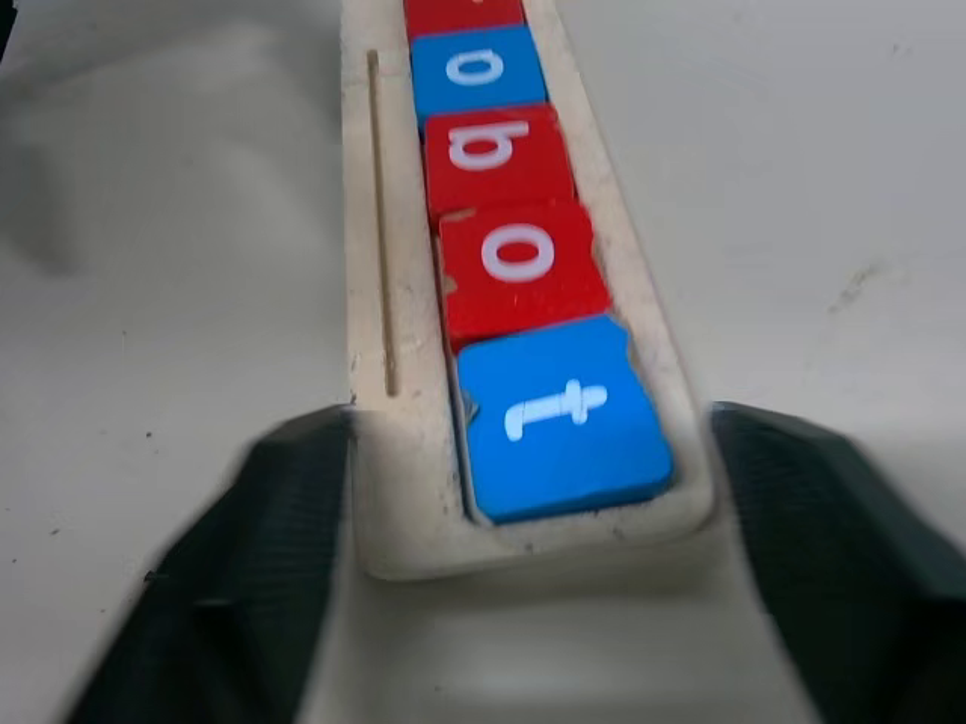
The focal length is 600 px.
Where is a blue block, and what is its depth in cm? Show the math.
Position in the image: (584, 445)
Endpoints: (543, 330), (579, 510)
Size in pixels = √((579 - 543)² + (510 - 330)²) = 184 px
Physical size ≈ 3.2 cm
Depth = focal length · physical size / size in pixels = 600 · 3.2 / 184 = 10.4 cm
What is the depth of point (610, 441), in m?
0.095
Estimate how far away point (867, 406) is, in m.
0.108
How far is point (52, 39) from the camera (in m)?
0.184
